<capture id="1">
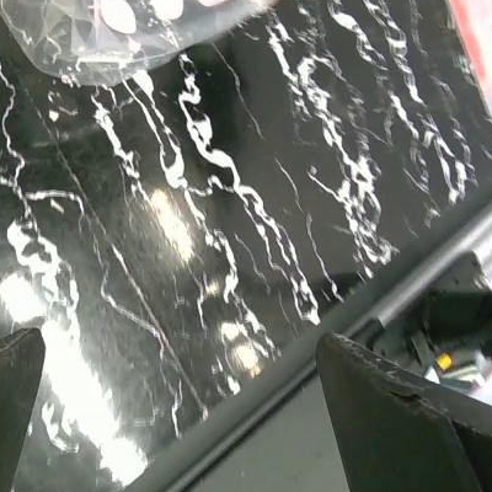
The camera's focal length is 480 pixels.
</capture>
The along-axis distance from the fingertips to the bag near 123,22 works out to 0.23 meters.
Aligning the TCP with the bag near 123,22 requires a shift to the left.
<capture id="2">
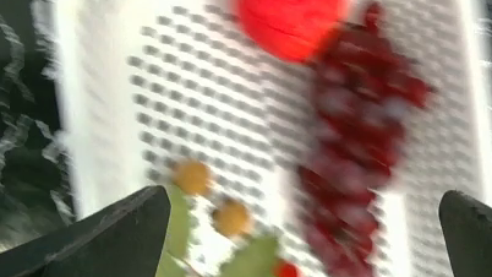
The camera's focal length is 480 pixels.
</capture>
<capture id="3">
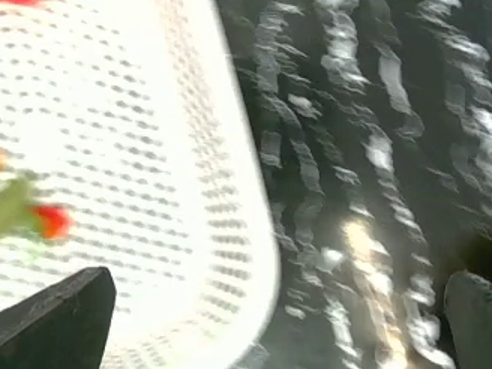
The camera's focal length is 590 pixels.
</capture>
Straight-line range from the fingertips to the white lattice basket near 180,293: 0.30 meters.
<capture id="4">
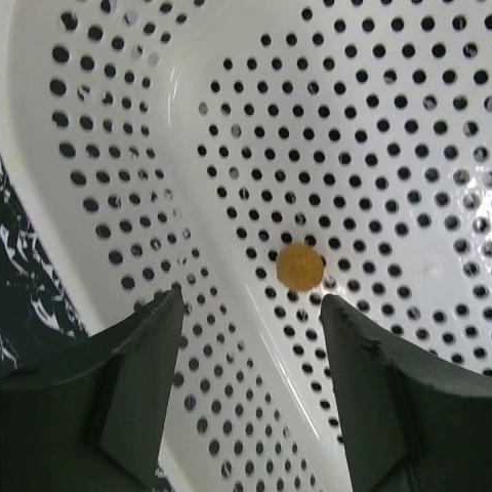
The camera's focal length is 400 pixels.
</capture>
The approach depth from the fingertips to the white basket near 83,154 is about 0.05 meters.
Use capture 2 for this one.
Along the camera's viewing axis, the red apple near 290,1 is 0.27 meters out.
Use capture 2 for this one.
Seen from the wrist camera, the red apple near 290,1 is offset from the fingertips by 0.01 meters to the left.
